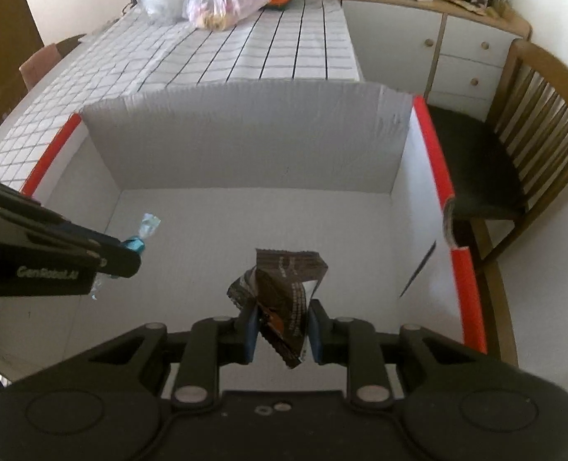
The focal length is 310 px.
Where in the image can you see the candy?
[141,234]

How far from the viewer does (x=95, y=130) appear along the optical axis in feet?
0.743

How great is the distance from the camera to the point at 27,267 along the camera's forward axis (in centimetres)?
7.4

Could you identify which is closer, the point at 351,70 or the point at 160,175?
the point at 160,175

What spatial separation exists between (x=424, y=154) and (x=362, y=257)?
9.9 cm

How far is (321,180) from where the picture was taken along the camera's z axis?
0.863 feet

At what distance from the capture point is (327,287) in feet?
0.739

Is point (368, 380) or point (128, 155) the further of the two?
point (128, 155)

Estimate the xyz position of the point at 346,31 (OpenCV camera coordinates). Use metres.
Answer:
(0.120, -0.383, 0.495)

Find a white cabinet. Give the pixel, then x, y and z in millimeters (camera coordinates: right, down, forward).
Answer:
[435, 38], at (421, -536, 662)

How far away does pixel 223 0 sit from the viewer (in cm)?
47.9

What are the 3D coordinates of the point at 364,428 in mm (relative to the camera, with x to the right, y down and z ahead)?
(15, 36, 46)

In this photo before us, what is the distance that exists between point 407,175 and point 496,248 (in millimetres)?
813

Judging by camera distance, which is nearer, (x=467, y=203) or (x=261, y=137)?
(x=261, y=137)

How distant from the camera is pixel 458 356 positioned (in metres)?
0.068

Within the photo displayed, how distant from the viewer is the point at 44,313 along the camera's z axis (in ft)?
0.594

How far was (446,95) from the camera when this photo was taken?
0.810 meters

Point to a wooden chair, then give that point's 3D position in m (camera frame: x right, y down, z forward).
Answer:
(538, 138), at (0.693, -0.252, 0.599)

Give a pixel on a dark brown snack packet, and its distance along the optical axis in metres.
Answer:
(280, 287), 0.129 metres

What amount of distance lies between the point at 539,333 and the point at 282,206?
88.9 centimetres

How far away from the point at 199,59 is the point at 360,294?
0.462 metres
